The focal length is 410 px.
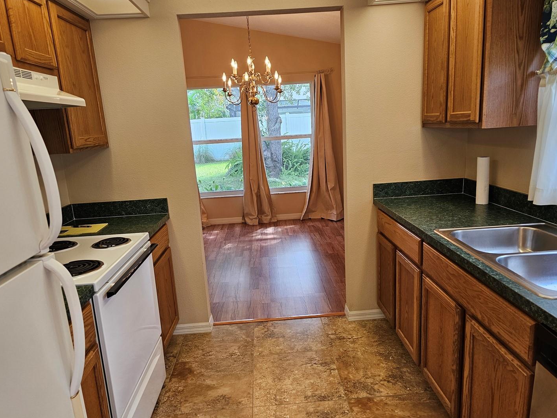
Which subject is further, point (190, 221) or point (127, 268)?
point (190, 221)

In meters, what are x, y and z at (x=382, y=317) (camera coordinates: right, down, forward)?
(0.81, 0.84, 3.15)

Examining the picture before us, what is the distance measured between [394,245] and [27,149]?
2.14m

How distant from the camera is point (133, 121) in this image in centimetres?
279

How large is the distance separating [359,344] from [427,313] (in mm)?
785

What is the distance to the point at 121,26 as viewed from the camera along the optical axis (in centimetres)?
266

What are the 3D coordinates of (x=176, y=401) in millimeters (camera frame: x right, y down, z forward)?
(-582, 1102, 2319)

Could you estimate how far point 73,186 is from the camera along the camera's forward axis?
9.43ft

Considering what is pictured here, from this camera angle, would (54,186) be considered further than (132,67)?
No

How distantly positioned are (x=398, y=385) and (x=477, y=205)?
121 cm

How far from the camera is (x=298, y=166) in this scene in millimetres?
6684

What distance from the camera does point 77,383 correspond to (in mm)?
1117

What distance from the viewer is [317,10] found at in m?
2.74

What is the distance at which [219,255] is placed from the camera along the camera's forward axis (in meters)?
4.97

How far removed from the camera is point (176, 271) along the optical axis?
9.95 ft

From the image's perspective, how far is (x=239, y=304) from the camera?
3.55 metres

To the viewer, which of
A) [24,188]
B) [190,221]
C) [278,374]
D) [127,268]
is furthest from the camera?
[190,221]

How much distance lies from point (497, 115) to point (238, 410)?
207 cm

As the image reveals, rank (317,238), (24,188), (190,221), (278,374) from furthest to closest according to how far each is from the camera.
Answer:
(317,238)
(190,221)
(278,374)
(24,188)

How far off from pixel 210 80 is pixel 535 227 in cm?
515

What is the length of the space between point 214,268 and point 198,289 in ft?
4.88

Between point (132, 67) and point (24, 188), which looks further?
point (132, 67)

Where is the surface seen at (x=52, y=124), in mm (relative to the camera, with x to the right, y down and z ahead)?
(-1214, -454, 2210)
